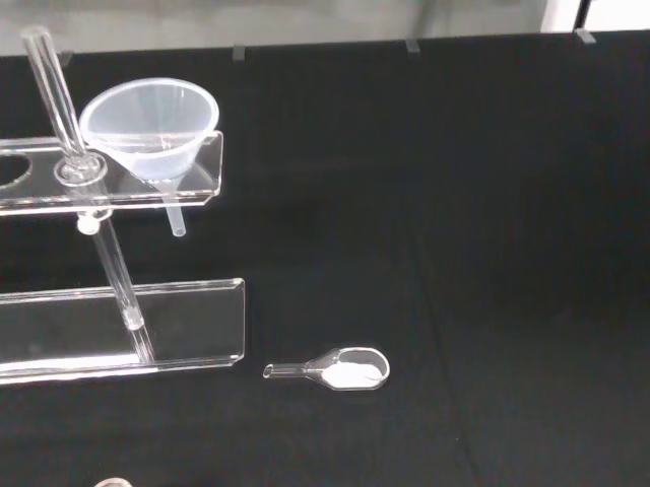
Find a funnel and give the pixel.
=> (x=153, y=126)
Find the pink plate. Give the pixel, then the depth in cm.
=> This image doesn't seem to have a pink plate in it.
